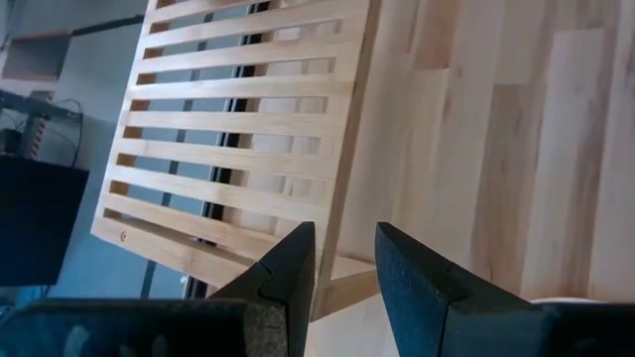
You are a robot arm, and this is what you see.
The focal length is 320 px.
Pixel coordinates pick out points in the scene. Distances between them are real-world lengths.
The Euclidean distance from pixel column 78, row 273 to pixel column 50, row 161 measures 96.7 centimeters.
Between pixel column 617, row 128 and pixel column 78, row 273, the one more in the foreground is pixel column 617, row 128.
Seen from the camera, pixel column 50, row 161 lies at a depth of 245.5 centimeters.
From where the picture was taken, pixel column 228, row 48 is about 25.4 centimeters away.
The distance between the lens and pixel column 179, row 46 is 29.4 centimeters.
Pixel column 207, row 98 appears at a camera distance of 25.7 centimeters.
